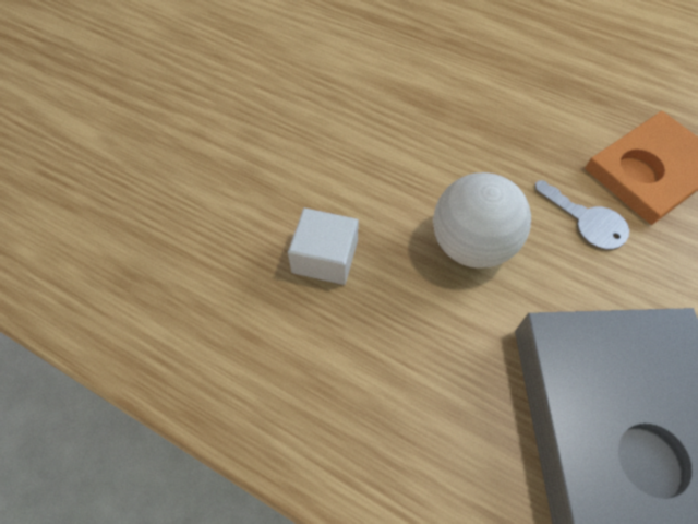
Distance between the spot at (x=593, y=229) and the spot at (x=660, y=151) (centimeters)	6.6
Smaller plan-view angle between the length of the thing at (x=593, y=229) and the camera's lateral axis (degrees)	36
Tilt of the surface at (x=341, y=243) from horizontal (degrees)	1
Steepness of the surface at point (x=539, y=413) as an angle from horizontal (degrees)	90
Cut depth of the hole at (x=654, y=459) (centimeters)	0.6
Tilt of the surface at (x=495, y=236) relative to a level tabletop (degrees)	51
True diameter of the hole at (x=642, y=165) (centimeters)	2.4
